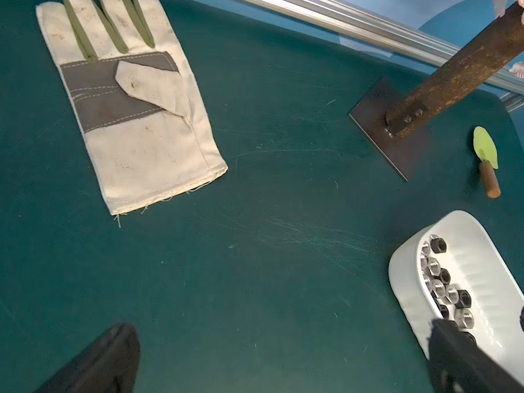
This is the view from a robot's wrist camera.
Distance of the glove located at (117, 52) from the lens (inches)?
I'd estimate 13.1 inches.
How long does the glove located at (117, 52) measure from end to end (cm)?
around 22.2 centimeters
